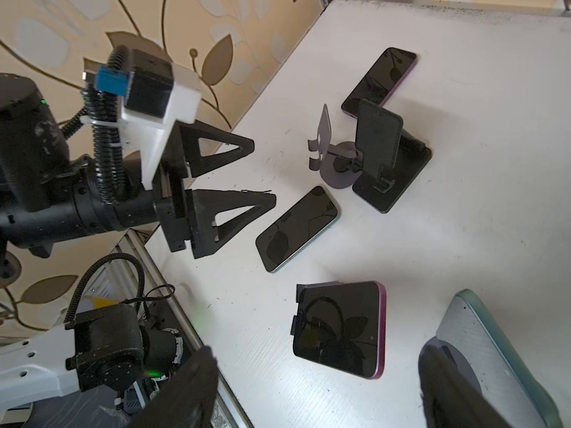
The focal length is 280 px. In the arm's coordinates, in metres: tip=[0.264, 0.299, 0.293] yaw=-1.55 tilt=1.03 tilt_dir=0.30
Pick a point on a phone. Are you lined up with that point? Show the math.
Phone: at (485, 347)
Going straight down, the gripper lands at: (417, 369)
Gap right in the picture ≈ 0.059 m
Gap up in the picture ≈ 0.009 m
Picture right, in the arm's axes = (cos(yaw), sin(yaw)) = (cos(-1.55), sin(-1.55)) = (0.021, -1.000)
Picture up, in the arm's axes = (-sin(yaw), cos(yaw)) = (1.000, 0.021)
Move = gap right × picture right + gap up × picture up = 0.059 × (0.021, -1.000) + 0.009 × (1.000, 0.021) = (0.010, -0.059) m
Target = tip + move = (0.264, 0.299) + (0.010, -0.059) = (0.274, 0.240) m
Distance to move = √(0.010² + (-0.059)²) = 0.060 m
Lined up (within 0.02 m)? 0.060 ≥ 0.02, so no
